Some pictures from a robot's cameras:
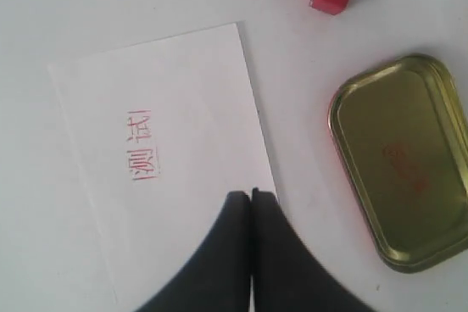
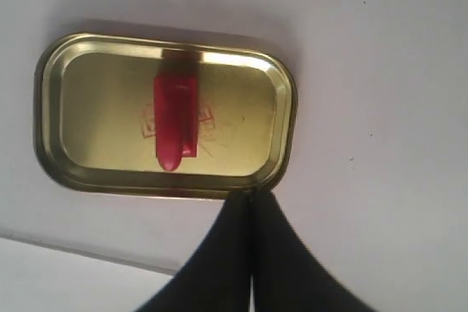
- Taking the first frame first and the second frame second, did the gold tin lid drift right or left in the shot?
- Left
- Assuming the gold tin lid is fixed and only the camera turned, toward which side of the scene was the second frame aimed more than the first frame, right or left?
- Right
